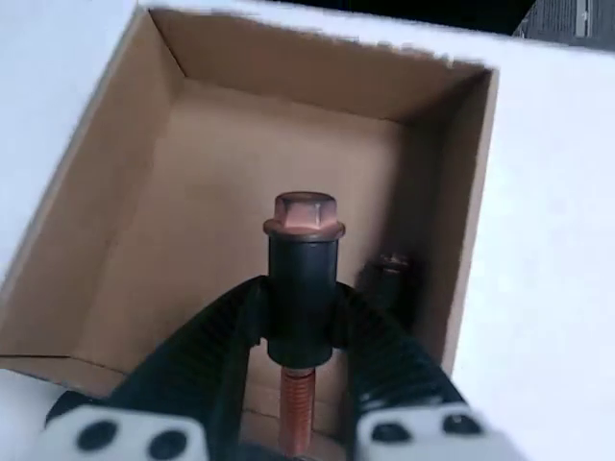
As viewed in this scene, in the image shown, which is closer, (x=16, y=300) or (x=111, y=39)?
(x=16, y=300)

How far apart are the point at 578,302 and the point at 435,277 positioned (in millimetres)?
74

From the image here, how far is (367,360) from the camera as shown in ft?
0.322

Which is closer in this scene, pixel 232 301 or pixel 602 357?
pixel 232 301

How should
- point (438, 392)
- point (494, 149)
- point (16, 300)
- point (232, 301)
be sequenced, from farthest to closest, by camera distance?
point (494, 149) → point (16, 300) → point (232, 301) → point (438, 392)

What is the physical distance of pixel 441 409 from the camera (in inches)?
3.22

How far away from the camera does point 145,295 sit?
209mm

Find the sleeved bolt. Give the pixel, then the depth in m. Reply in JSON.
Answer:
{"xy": [303, 252], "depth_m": 0.122}

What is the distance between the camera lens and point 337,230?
12.7 cm

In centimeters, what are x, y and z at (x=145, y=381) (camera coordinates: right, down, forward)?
(-3.5, 3.1, 8.9)

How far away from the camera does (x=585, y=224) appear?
22.1 centimetres

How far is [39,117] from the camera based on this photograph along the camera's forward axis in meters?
0.240

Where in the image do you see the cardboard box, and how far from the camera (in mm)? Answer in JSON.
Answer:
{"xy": [288, 73], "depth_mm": 225}

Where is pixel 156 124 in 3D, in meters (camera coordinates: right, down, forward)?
(-0.087, -0.058, 0.237)

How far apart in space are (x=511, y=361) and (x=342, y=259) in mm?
86

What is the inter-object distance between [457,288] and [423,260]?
0.168 feet

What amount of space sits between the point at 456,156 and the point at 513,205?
0.162 ft

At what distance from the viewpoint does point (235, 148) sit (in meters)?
0.237

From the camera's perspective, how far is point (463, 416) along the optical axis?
0.260ft
